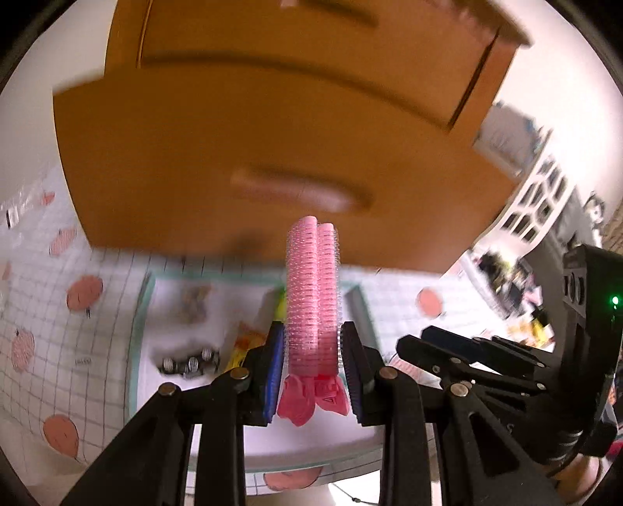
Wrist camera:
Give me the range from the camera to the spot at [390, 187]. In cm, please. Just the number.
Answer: 15.6
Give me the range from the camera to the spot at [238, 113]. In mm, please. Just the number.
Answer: 104
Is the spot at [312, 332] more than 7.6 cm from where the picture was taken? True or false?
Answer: true
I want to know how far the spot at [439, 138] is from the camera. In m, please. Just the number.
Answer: 0.126
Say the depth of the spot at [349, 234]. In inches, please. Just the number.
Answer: 7.4
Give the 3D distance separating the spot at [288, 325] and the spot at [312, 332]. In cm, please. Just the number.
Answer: 1.3
